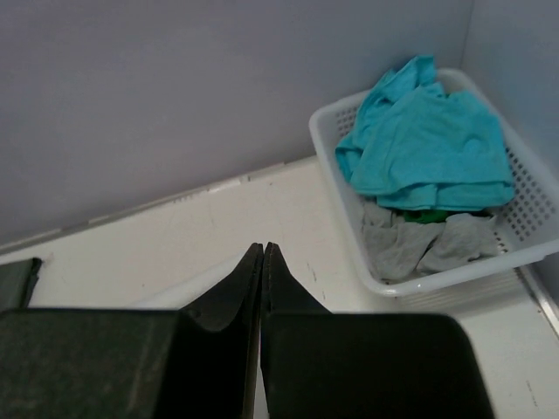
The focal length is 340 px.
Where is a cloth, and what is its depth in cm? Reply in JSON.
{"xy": [424, 148], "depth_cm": 48.3}
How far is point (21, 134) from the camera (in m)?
0.563
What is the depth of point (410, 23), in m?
0.501
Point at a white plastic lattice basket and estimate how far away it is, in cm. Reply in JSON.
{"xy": [527, 235], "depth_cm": 45.8}
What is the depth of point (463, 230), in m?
0.433
